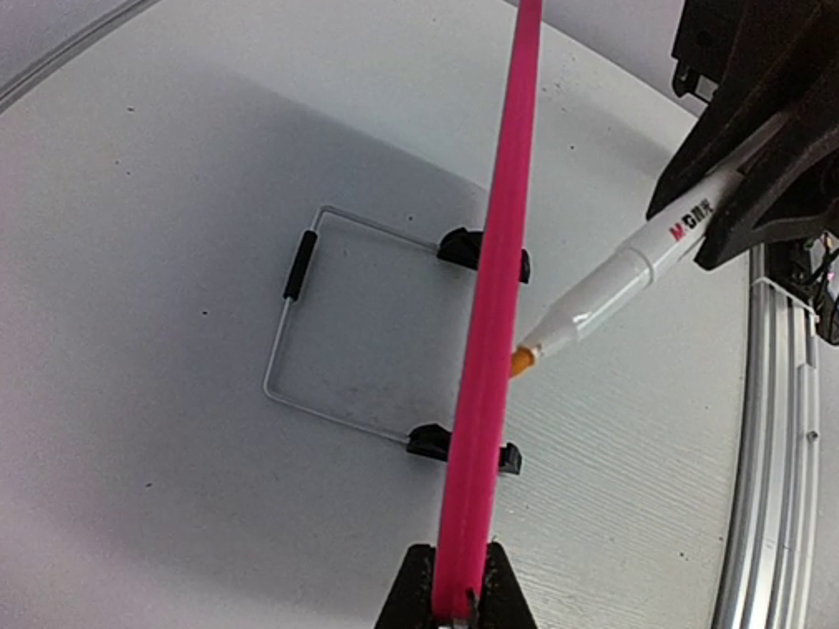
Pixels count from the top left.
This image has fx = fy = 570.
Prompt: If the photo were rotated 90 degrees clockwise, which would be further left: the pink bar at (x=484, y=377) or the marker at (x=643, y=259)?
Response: the pink bar

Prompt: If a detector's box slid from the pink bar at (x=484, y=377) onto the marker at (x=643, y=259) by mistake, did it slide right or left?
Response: right

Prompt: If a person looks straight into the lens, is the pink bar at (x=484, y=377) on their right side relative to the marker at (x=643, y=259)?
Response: yes

